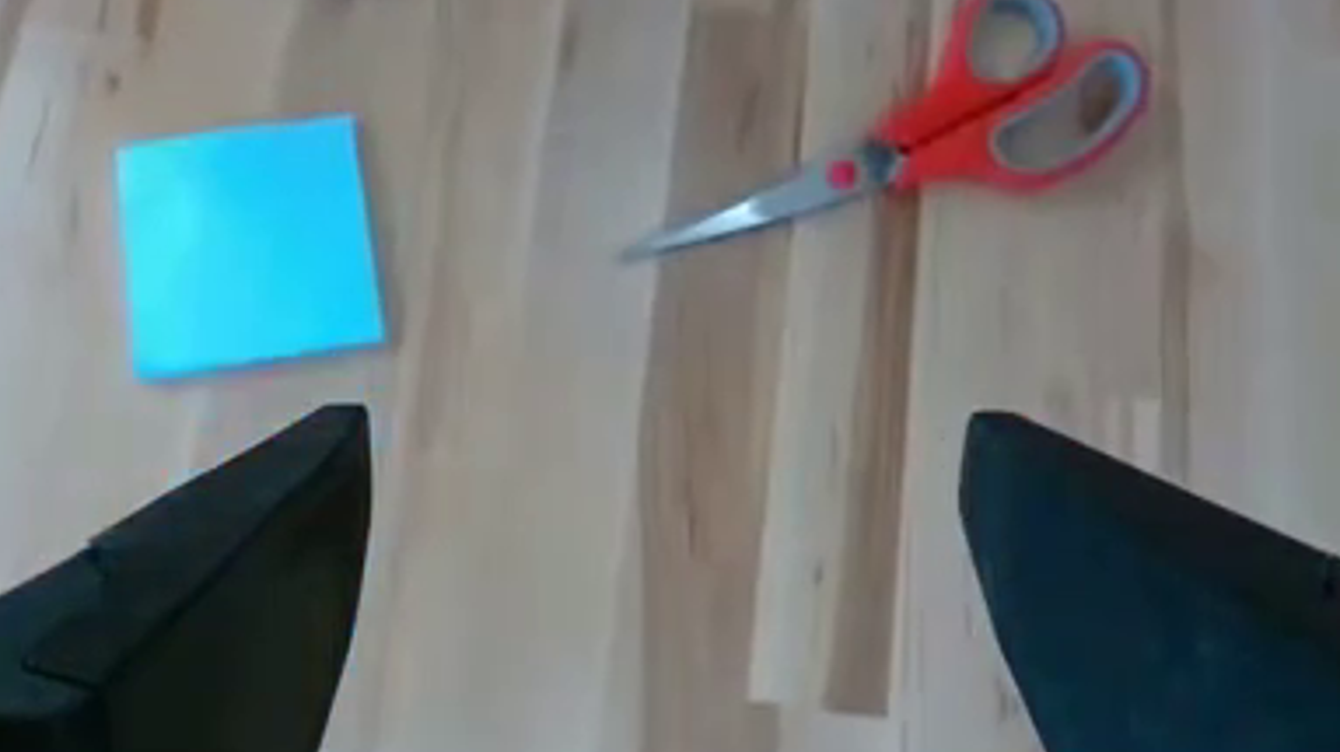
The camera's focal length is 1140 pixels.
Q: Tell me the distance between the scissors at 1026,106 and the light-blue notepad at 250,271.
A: 27.3 cm
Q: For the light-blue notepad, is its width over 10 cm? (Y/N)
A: N
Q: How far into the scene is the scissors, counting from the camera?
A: 40.1 cm
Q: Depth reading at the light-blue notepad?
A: 36.3 cm
